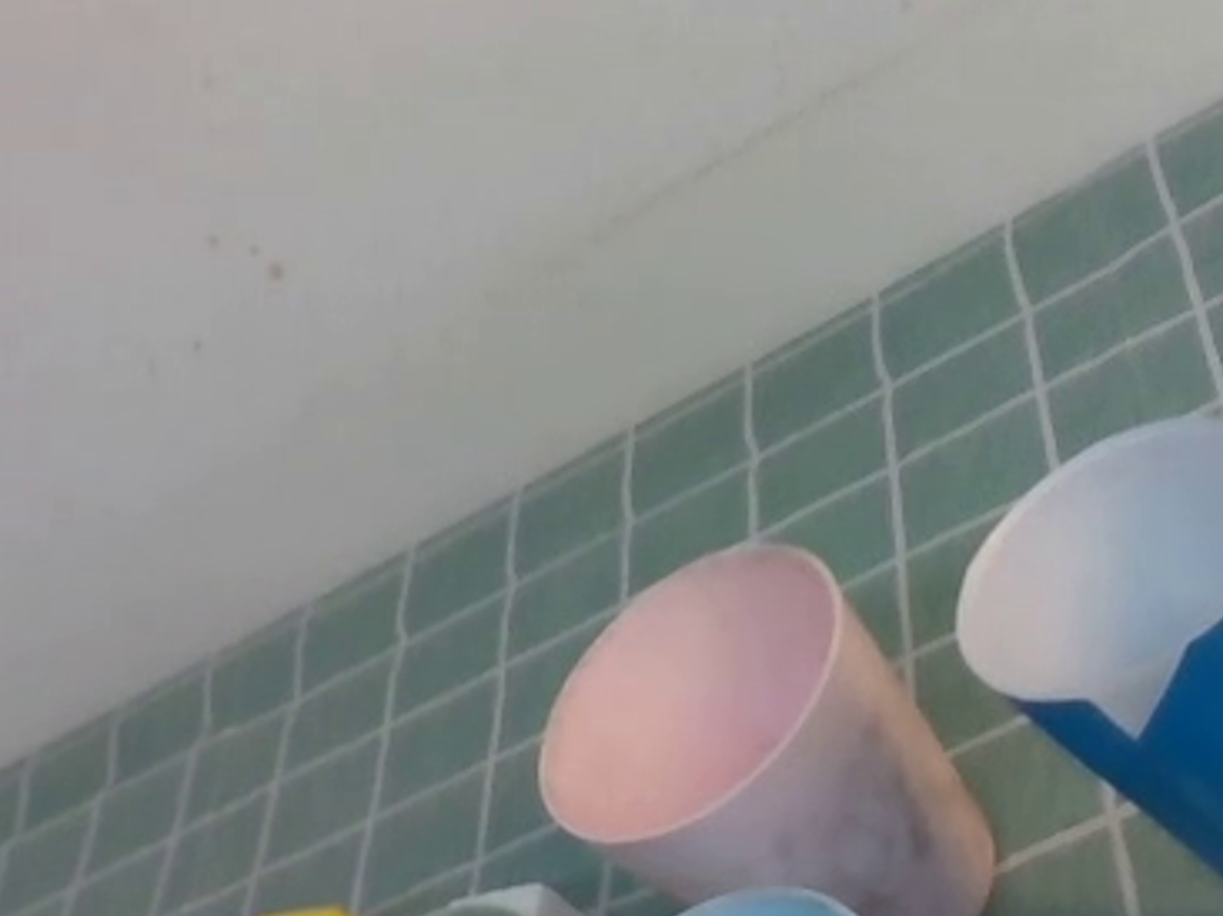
<question>What length does the pink cup at (733, 737) have?</question>
<answer>Roughly 10 centimeters.</answer>
<question>Set the gripper width for the pink cup at (733, 737): how wide is it?</question>
<answer>It measures about 6 centimeters.</answer>
